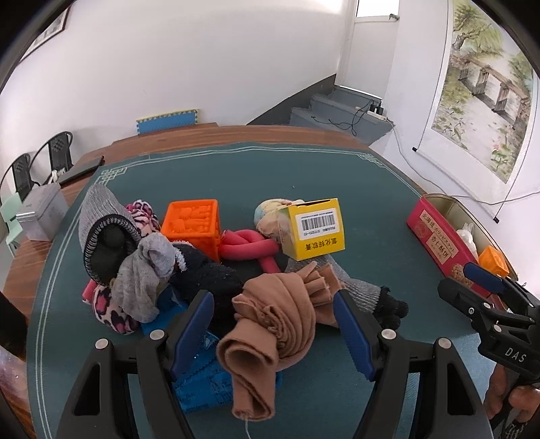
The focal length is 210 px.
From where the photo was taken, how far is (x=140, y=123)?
1.339 metres

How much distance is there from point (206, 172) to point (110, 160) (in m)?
0.298

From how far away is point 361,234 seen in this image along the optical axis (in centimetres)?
27.7

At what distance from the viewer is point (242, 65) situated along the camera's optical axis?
4.418 feet

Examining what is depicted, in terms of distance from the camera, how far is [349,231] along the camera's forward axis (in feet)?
0.910

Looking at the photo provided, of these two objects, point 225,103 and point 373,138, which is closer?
point 373,138

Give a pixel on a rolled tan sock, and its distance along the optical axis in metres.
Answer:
(270, 333), 0.107 metres

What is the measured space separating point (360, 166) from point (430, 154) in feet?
3.560

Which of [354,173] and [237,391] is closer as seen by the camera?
[237,391]

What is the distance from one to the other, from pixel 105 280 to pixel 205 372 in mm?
102

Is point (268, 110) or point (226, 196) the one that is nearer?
point (226, 196)

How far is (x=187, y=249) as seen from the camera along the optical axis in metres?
0.145

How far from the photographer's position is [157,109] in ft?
4.451

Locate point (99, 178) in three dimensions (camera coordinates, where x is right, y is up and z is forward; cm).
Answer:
(-37.5, 12.9, 31.7)

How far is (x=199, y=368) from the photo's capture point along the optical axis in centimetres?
11.8

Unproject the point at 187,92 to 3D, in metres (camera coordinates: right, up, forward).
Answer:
(-0.739, 1.262, 1.369)

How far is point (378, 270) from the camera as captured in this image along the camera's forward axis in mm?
233

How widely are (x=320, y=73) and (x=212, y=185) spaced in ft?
6.987
